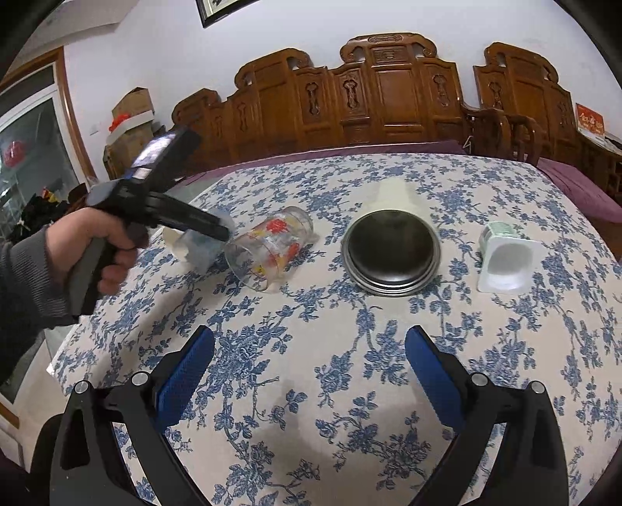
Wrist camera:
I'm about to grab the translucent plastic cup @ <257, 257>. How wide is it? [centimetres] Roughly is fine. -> 6 cm
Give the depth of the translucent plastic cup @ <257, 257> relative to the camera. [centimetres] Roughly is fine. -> 25 cm
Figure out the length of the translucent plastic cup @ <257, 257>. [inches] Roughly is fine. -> 5 in
